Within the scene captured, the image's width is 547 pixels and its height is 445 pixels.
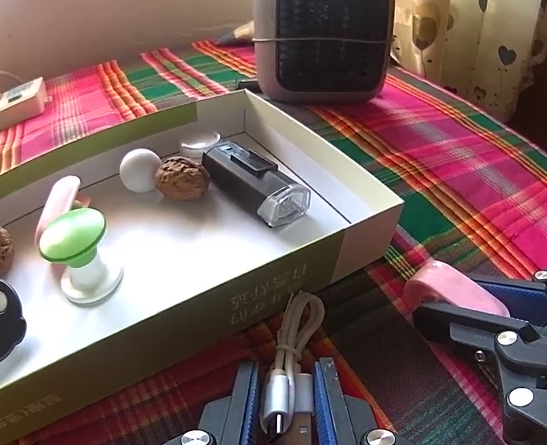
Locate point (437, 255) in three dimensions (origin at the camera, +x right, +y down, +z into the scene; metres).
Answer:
(0.088, 0.016, 0.181)

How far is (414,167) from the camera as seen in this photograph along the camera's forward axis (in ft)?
0.801

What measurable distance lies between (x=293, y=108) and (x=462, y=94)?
2.329 feet

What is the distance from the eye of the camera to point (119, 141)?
0.212m

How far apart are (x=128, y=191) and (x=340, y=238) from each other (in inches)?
5.42

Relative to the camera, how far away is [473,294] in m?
0.132

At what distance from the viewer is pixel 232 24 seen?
1.818ft

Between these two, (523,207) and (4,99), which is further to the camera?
(4,99)

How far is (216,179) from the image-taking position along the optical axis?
8.09 inches

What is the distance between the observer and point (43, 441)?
0.101m

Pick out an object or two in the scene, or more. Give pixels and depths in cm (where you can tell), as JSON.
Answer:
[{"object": "coiled white USB cable", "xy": [285, 389]}, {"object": "green-and-white shallow box", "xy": [144, 330], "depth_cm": 10.7}, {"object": "grey fan heater", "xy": [323, 31], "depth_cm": 26.4}, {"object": "black lamp", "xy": [256, 184], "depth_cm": 18.5}, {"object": "white ball", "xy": [140, 169], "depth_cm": 19.8}, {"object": "green-topped knob", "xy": [74, 237], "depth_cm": 13.8}]

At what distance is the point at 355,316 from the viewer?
15.2 cm

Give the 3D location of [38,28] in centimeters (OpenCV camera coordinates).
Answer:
(-35.2, -31.2, 40.7)

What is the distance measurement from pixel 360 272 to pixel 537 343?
0.092m

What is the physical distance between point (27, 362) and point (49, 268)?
0.181ft

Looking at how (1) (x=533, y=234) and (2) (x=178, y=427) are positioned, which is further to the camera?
(1) (x=533, y=234)

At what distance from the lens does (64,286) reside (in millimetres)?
154

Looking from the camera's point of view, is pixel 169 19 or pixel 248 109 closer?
pixel 248 109
